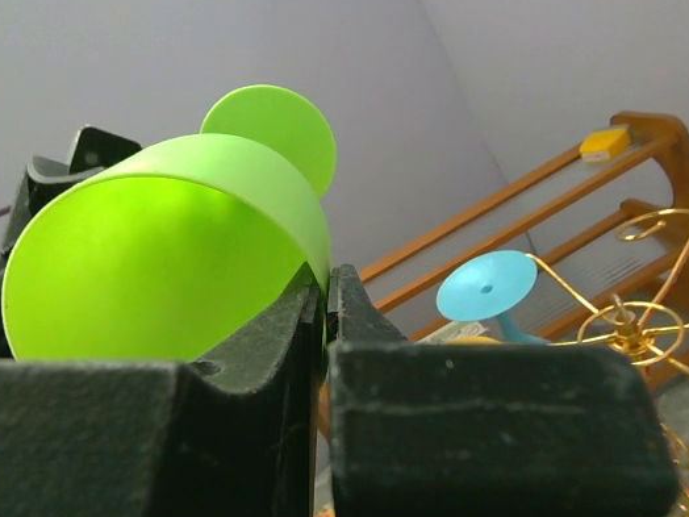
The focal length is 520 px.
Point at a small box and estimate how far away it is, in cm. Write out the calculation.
Location: (605, 145)
Opposite edges: (581, 151), (630, 139)
Apparent span = √((630 − 581)² + (151 − 139)²) = 50 px
Physical span ≈ 5.3 cm
Depth = focal length × physical span ÷ apparent span = 520 × 5.3 ÷ 50 = 55.1 cm
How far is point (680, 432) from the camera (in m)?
0.567
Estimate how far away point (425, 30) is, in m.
0.855
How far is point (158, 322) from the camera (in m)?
0.165
